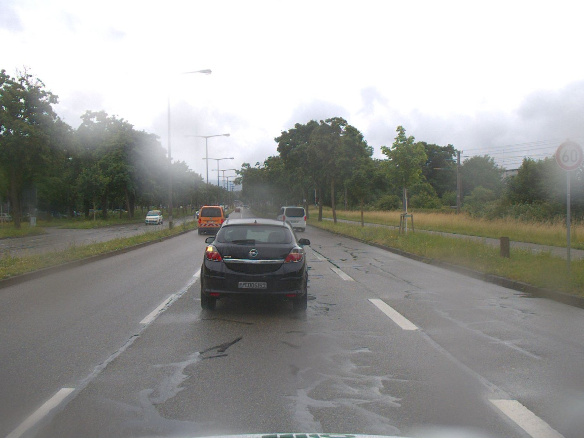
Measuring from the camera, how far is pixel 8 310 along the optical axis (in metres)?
8.90

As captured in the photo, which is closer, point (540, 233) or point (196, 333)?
point (196, 333)

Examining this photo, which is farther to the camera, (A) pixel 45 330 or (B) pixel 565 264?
(B) pixel 565 264

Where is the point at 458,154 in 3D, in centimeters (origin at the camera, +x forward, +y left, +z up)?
(7938, -2223, 819)

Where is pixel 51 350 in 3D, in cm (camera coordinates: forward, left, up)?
(643, 265, -137)

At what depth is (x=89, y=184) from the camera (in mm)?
66872

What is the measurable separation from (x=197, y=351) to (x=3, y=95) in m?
40.1

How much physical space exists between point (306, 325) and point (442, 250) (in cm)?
1258

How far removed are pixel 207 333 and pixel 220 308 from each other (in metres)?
0.38

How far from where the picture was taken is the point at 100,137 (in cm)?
7904

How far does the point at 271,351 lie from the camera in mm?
8142

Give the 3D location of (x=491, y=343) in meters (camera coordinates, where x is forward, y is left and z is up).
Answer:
(7.29, -2.45, -1.45)

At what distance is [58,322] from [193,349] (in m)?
1.85

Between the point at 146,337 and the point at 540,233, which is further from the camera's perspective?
the point at 540,233

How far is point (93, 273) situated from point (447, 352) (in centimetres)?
994

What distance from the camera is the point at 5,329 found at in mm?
7485

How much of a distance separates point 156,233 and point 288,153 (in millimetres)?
33772

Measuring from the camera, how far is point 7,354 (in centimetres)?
615

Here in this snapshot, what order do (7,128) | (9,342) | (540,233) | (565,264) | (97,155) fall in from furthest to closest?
1. (97,155)
2. (7,128)
3. (540,233)
4. (565,264)
5. (9,342)

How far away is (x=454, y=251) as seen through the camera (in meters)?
19.6

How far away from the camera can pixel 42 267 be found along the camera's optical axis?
13873mm

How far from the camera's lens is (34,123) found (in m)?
44.1

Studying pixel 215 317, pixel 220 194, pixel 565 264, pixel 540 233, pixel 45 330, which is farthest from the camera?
pixel 220 194
